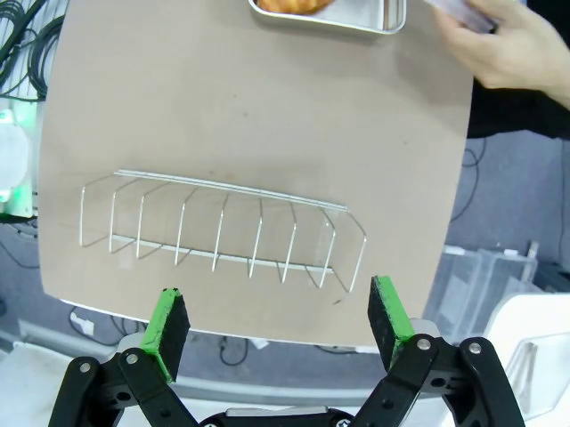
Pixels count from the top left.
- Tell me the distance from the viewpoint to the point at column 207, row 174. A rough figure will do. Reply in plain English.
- The camera sees the point at column 207, row 174 at a depth of 389 millimeters.
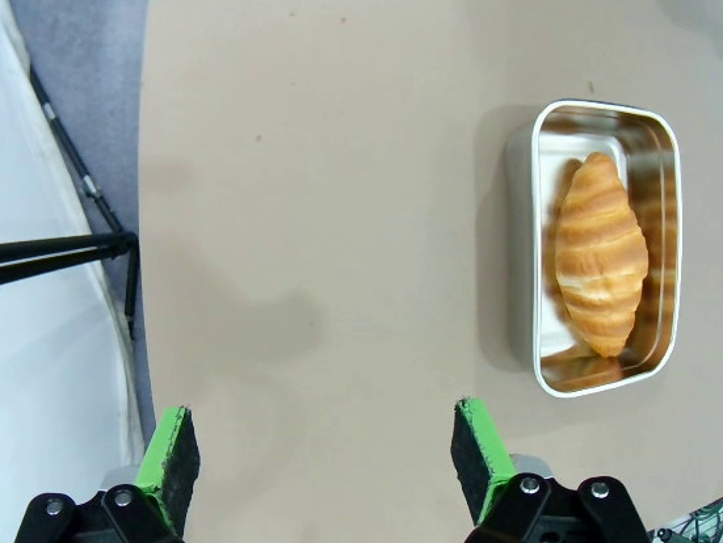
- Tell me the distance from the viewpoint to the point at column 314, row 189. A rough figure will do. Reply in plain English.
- The camera sees the point at column 314, row 189 at a depth of 293 millimeters.
